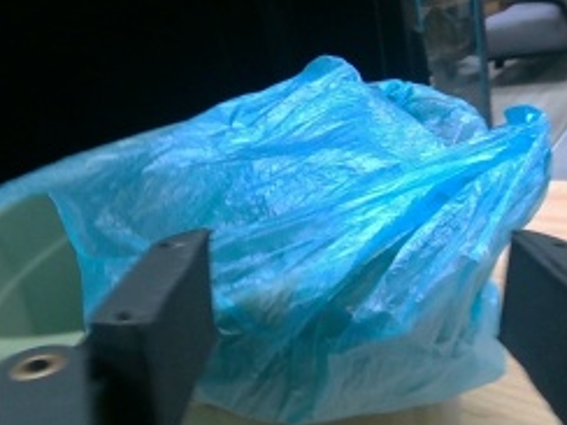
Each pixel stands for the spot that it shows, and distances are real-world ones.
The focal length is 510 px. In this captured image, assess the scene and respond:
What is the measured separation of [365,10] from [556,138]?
1.415 metres

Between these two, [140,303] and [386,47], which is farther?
[386,47]

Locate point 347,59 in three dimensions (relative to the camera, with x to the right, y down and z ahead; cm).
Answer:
(19.2, -45.5, 150.9)

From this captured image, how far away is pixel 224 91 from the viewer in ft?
4.896

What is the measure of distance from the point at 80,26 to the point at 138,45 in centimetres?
14.5

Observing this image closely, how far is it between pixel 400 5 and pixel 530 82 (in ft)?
7.229

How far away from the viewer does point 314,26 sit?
4.996 ft

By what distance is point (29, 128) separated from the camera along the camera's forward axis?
113.1 centimetres

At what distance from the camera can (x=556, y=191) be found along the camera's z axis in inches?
20.54

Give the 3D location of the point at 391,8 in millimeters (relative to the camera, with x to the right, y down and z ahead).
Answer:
(309, -580, 1438)

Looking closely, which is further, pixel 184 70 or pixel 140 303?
pixel 184 70

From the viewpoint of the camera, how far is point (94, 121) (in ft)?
4.036

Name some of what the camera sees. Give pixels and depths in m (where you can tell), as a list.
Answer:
- chair (547,15): 2.938 m
- bag (314,235)

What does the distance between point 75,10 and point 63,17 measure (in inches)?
1.27

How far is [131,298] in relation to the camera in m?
0.081

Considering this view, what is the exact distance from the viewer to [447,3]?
5.560ft

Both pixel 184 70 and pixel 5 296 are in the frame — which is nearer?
pixel 5 296

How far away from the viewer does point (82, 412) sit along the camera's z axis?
0.063 metres
